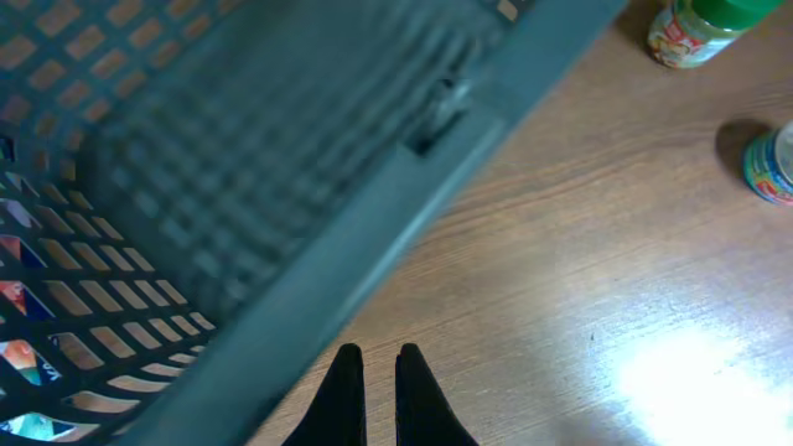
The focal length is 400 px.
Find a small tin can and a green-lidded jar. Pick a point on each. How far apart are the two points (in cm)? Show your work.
Small tin can: at (770, 150), depth: about 36.1 cm
Green-lidded jar: at (698, 25), depth: about 35.8 cm
Offset across the image: about 13.1 cm
Depth offset = 36.1 - 35.8 = 0.3 cm
Total distance = sqrt(offset across the image^2 + depth offset^2) = sqrt(13.1^2 + 0.3^2) = 13.1 cm
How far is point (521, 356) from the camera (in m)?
0.342
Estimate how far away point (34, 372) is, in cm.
15.0
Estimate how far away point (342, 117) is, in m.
0.352
